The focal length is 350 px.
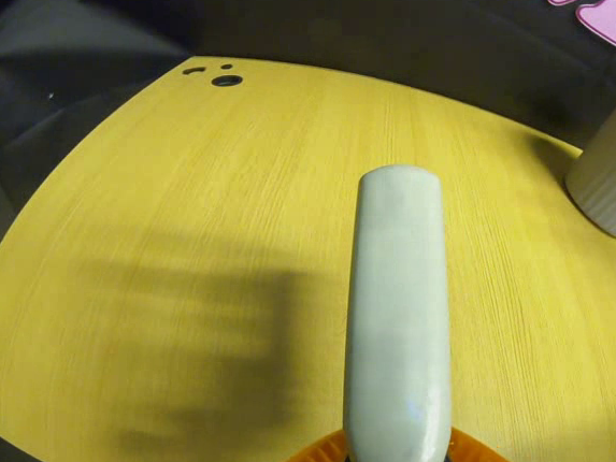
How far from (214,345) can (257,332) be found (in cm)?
3.7

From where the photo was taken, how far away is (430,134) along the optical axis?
1.606ft

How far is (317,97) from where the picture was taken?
0.522 m

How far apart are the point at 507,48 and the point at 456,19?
0.363 feet

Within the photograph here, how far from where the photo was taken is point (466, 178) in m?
0.424

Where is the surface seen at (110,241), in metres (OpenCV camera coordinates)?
(-0.199, 0.004, 0.303)

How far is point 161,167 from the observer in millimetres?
378

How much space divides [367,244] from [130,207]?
29.3 cm

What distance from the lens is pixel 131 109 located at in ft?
1.528

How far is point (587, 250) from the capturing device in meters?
0.363

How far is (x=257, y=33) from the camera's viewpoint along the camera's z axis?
0.553m

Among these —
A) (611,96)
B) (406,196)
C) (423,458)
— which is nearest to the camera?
(423,458)

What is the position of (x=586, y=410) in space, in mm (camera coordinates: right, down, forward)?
(263, 197, 207)

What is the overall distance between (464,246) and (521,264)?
7.6cm

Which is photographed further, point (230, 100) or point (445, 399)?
point (230, 100)

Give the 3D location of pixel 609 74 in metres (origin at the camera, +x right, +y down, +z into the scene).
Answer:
(0.519, -0.373, 0.396)

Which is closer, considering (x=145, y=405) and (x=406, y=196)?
(x=406, y=196)

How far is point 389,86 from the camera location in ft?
1.941

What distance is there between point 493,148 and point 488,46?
223mm

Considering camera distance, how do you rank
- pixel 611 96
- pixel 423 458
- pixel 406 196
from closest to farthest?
pixel 423 458, pixel 406 196, pixel 611 96

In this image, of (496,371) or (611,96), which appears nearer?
(496,371)

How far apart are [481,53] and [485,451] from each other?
0.652 meters

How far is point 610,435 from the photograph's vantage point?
7.19 inches
